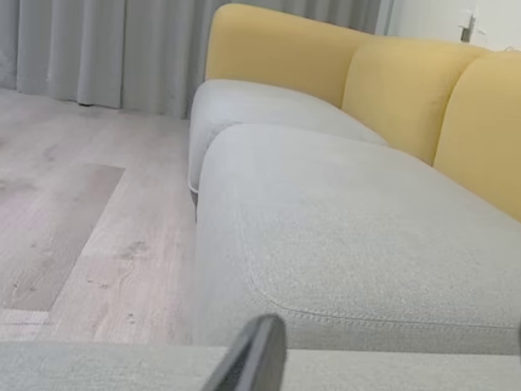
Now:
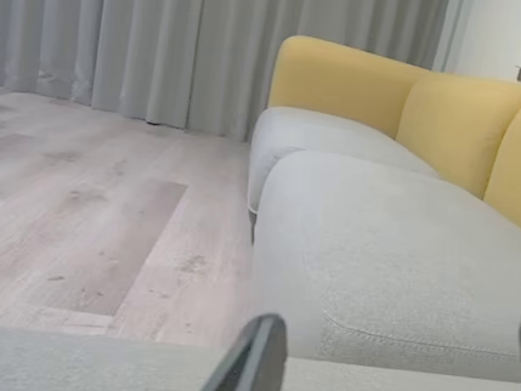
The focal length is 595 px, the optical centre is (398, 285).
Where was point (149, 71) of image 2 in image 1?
[77, 49]
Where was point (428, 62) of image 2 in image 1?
[369, 26]
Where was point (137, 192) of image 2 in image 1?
[71, 178]
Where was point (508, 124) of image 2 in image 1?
[453, 86]
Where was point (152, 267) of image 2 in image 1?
[90, 257]
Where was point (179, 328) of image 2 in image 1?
[121, 319]
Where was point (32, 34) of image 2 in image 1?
out of view
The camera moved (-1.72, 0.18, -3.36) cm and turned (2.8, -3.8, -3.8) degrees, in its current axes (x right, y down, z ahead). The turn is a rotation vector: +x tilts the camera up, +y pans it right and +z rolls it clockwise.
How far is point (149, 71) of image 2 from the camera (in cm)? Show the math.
Same point in image 1: (77, 49)
Lens distortion: too large to triangulate
Depth by eye ≈ 329.3 cm
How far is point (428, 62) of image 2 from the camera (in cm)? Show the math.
Same point in image 1: (369, 26)
Lens distortion: small
With the camera's turn undone = (369, 26) rotated by (-2.8, 3.8, 3.8) degrees = (425, 60)
Parallax in x = 425 - 428 = -3 px, too small to triangulate
Depth by eye ≈ 361.4 cm
